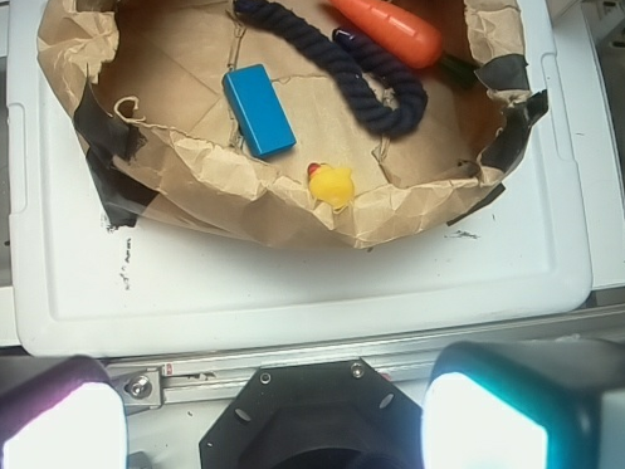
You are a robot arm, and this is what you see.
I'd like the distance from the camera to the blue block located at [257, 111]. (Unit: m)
0.286m
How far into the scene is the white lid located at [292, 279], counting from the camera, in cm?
29.6cm
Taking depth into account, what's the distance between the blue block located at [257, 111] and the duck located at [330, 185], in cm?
7.3cm
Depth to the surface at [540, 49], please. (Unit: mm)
317mm
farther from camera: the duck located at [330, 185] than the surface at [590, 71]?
No
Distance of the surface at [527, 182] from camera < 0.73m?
Yes
